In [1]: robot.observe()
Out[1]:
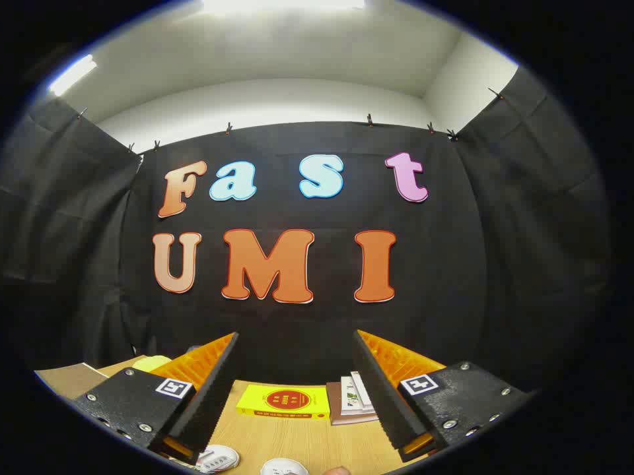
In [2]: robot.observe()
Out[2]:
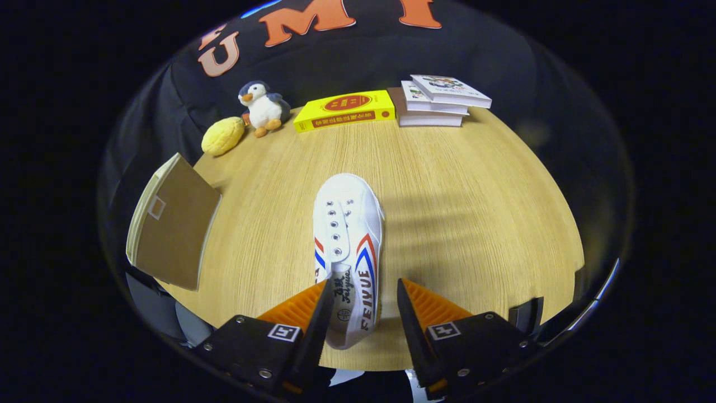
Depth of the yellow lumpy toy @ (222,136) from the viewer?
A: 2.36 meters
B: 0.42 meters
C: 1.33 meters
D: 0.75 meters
B
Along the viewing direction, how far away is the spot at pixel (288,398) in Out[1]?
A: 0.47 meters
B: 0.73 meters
A
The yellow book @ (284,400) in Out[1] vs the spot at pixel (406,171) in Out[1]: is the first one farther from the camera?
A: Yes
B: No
B
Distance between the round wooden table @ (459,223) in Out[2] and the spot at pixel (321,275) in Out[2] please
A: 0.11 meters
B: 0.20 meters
B
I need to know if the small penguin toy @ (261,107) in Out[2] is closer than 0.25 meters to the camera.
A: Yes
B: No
B
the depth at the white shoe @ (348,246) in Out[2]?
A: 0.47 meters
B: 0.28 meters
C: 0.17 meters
C
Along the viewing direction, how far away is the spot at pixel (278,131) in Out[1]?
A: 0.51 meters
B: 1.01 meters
B
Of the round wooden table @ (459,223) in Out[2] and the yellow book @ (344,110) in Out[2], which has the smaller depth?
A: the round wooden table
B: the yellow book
A
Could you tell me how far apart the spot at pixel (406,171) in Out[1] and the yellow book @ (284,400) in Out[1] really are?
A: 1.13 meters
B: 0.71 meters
A
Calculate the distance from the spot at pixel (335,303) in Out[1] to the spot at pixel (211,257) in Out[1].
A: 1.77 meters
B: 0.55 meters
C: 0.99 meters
B
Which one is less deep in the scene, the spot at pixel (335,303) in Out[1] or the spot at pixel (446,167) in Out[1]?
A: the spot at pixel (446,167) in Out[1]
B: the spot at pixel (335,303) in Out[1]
B
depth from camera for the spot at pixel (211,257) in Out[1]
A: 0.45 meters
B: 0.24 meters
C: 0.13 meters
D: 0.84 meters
D
